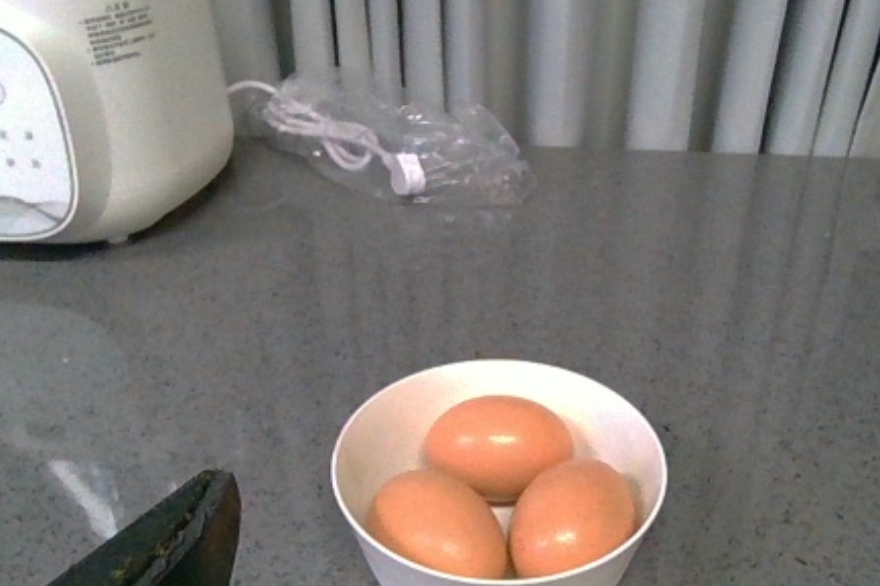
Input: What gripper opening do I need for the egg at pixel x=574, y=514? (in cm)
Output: 4.4 centimetres
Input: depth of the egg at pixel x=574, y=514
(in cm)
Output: Its depth is about 26.6 centimetres.
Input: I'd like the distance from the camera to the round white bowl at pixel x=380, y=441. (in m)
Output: Looks like 0.316 metres.
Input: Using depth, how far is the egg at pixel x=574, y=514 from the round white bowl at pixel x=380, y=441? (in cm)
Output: It comes to 8.8 centimetres.
